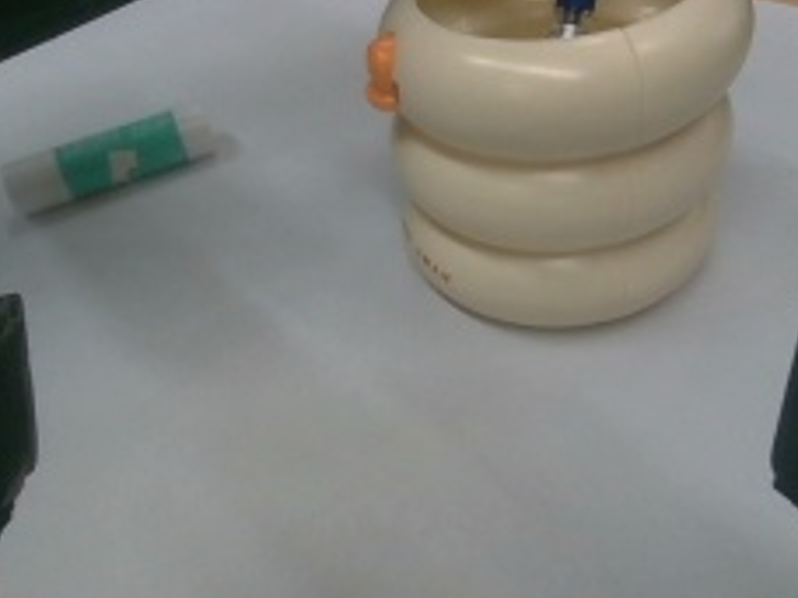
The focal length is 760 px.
- What's the distance from my viewpoint to the blue pen at pixel <575, 12>? Reply in plain English.
- Along the camera's viewing axis, the blue pen at pixel <575, 12> is 23.1 cm out.
- length the glue stick at pixel <138, 152> please
Reply in plain English.
- Lengthwise, the glue stick at pixel <138, 152> comes in at around 9.5 cm.
- Do you know how wide the glue stick at pixel <138, 152> is? Reply in plain English.
- A grasp on the glue stick at pixel <138, 152> requires a jaw opening of about 2.5 cm.
- How far does the glue stick at pixel <138, 152> lie from the point of view of this shot? Reply in plain English.
- Measured from the camera, the glue stick at pixel <138, 152> is 34.9 cm away.
